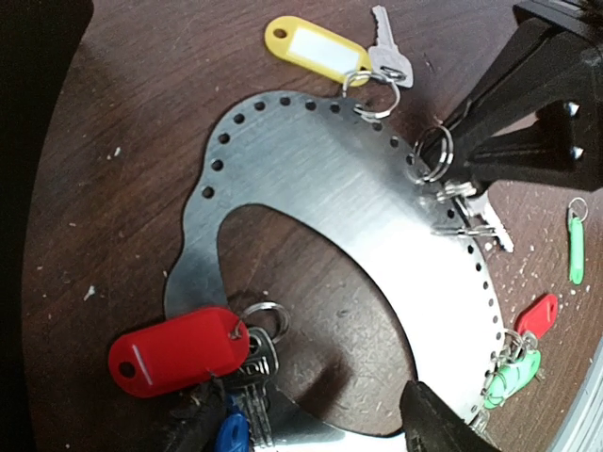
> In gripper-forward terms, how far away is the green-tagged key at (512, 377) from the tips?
The green-tagged key at (512, 377): 3 centimeters.
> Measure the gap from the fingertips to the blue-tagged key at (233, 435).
I'd put it at 3 centimeters.
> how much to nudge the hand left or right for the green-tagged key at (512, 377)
11 centimeters to the right, roughly.
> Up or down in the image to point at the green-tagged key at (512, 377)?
Camera frame says down.
